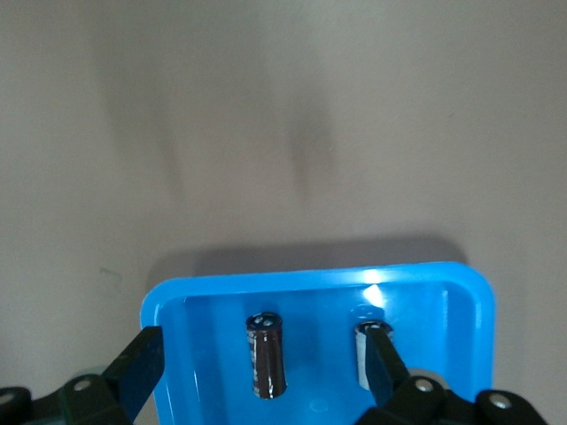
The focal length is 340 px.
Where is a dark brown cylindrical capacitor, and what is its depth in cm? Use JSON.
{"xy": [264, 325], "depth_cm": 26.4}
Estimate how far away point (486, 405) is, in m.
0.094
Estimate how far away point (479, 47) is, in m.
0.239
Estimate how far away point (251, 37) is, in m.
0.245
